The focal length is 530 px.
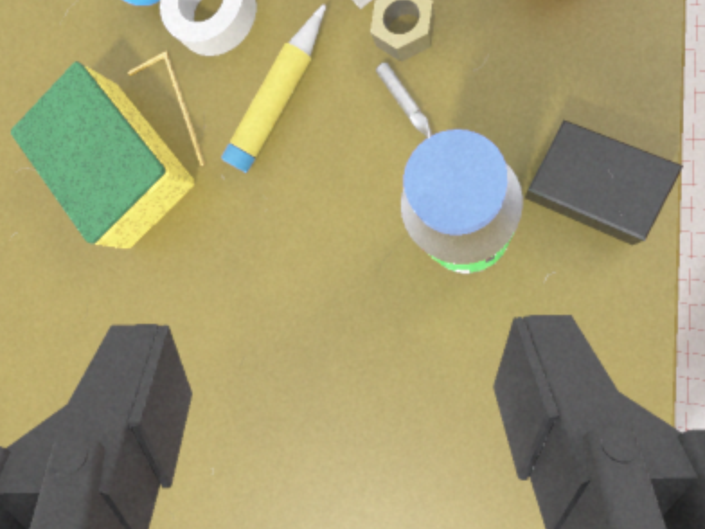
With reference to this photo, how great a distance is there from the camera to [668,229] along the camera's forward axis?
0.860 ft

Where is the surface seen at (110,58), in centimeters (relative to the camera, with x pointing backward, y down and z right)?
(-34.7, -14.0, -16.4)

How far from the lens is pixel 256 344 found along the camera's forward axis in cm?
30.9

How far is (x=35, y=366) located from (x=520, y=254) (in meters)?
0.31

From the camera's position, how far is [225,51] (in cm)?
32.5

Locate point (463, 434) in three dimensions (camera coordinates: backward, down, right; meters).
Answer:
(-0.279, 0.087, 0.057)

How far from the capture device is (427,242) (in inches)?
7.38

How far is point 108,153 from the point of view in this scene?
0.30 m

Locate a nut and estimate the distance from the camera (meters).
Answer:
(396, 9), 0.293 meters

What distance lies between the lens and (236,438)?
30.8 centimetres

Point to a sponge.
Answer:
(101, 159)

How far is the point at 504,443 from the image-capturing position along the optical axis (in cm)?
27.4

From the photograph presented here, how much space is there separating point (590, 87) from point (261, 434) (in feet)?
0.85

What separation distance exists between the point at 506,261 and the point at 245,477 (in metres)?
0.19

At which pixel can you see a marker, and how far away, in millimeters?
(272,96), 298 millimeters

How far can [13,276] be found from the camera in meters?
0.35

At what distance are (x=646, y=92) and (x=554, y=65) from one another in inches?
1.85

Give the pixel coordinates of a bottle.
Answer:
(461, 200)

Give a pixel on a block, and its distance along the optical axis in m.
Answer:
(603,182), 0.247 m
